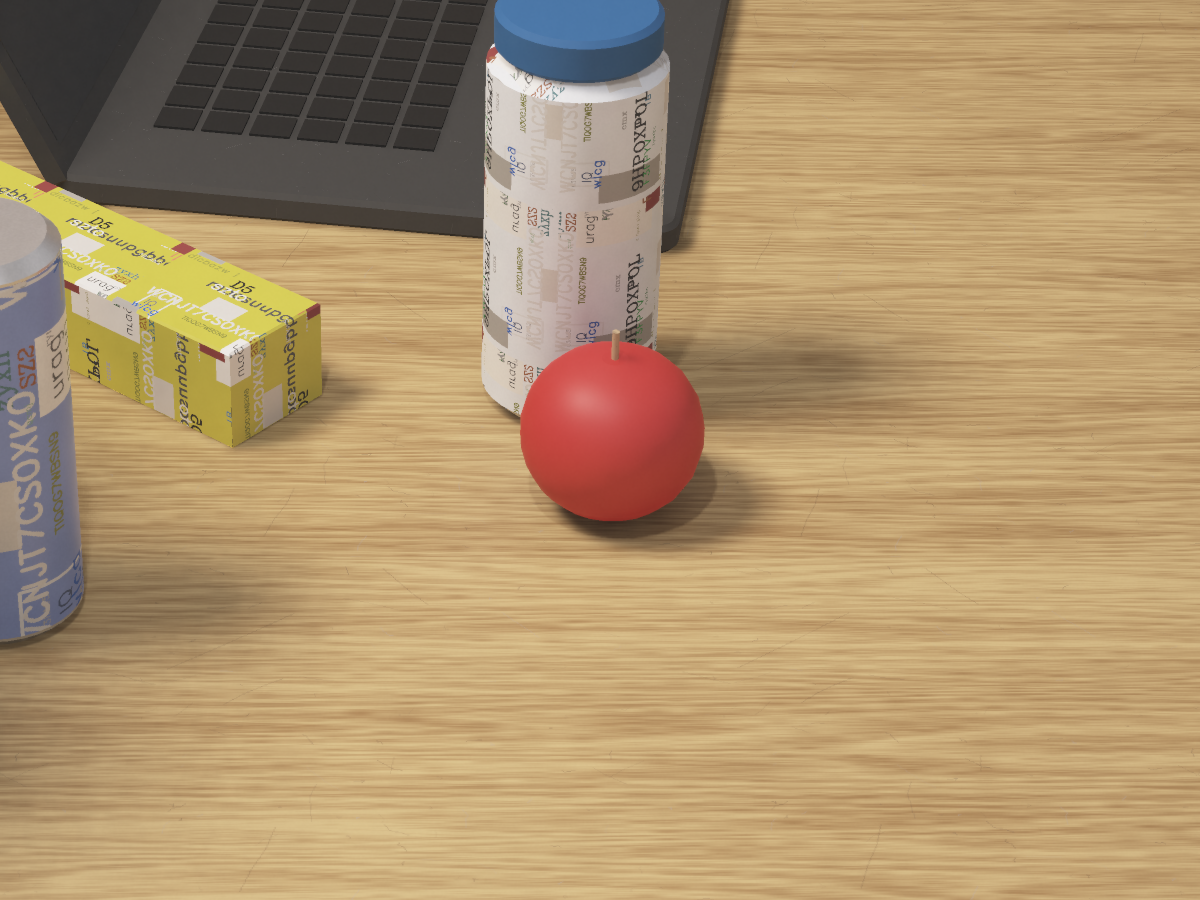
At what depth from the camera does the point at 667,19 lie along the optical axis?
138.3 centimetres

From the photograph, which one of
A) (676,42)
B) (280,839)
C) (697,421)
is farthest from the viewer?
(676,42)

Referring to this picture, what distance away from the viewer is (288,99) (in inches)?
51.50

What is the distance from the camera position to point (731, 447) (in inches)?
44.46

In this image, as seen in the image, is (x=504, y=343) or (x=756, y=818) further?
(x=504, y=343)

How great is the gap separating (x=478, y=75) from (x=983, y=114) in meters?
0.207

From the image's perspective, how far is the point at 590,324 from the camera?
3.632ft

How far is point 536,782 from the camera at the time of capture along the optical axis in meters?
0.973

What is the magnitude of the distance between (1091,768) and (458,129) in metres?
0.429

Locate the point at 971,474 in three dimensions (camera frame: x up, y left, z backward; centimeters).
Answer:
(-0.8, -12.6, -112.0)

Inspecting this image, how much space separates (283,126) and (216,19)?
0.100m

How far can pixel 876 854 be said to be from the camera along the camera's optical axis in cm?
95.0

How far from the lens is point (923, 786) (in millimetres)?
977

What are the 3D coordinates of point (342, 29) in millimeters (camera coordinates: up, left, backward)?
(174, 107, -1365)

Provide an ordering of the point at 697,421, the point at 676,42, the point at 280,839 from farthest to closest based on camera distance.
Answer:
the point at 676,42, the point at 697,421, the point at 280,839

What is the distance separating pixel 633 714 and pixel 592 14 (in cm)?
23.3

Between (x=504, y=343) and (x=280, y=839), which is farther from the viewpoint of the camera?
(x=504, y=343)

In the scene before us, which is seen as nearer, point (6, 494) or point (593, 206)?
point (6, 494)

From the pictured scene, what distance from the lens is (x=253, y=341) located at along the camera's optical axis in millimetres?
1106

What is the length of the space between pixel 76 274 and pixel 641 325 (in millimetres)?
197

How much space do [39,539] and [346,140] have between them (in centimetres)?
32.3

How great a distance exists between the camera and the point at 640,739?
39.05 inches

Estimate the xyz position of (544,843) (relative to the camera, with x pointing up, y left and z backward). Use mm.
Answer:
(-114, 16, -950)
